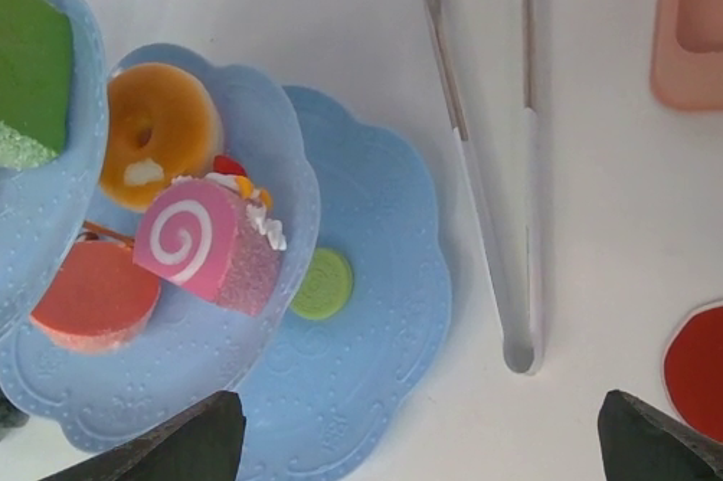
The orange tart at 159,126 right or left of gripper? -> left
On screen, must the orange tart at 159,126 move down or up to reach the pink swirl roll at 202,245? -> down
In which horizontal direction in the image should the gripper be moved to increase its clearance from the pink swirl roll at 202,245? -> right
